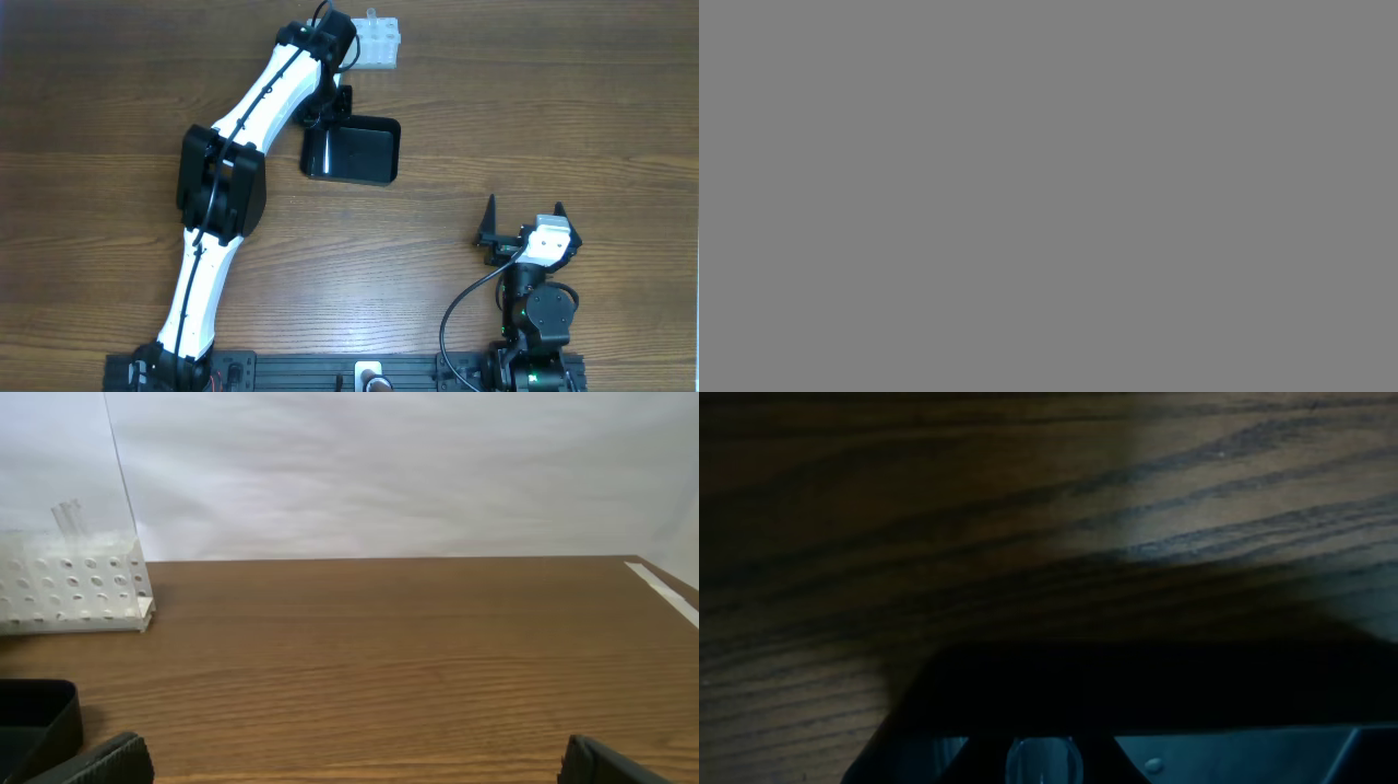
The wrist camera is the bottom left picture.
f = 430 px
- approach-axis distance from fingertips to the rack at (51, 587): 12.3 in
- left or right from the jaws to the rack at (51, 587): left
